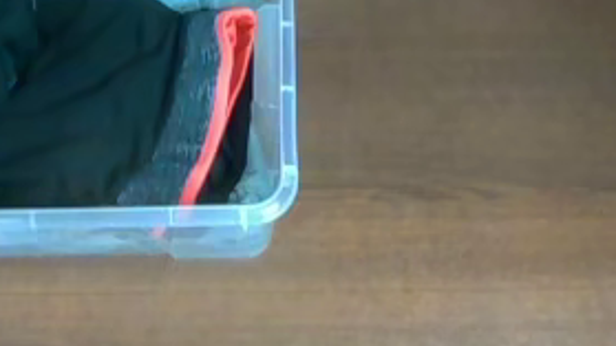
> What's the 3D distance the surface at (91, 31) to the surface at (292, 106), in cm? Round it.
19 centimeters
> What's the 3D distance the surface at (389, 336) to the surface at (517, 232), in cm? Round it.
13 centimeters
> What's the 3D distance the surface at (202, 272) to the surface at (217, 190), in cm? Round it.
8 centimeters
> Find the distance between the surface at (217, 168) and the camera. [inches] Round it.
19 inches
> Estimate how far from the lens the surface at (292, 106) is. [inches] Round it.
18 inches
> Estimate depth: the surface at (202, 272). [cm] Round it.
55 centimeters
